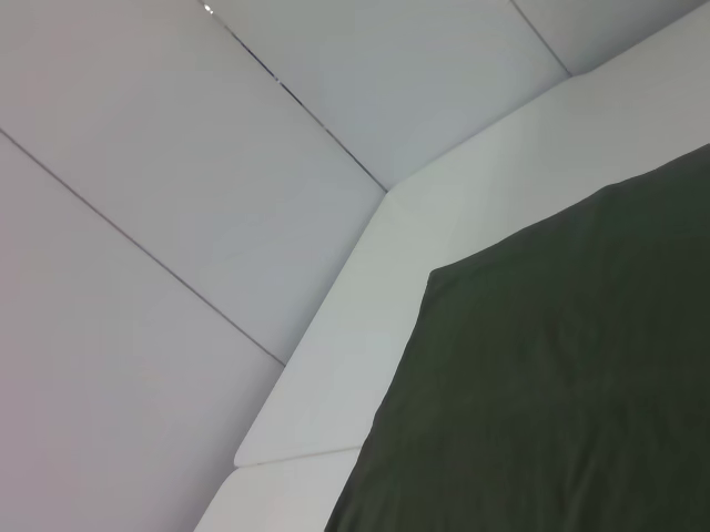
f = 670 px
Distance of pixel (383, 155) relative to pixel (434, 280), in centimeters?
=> 41.1 centimeters
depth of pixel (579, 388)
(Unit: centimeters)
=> 49.5 centimeters
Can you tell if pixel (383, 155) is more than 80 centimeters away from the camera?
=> yes
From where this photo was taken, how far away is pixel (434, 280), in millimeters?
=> 820 millimeters
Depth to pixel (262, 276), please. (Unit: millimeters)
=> 1040 millimeters
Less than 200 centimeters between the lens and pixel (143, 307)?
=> yes
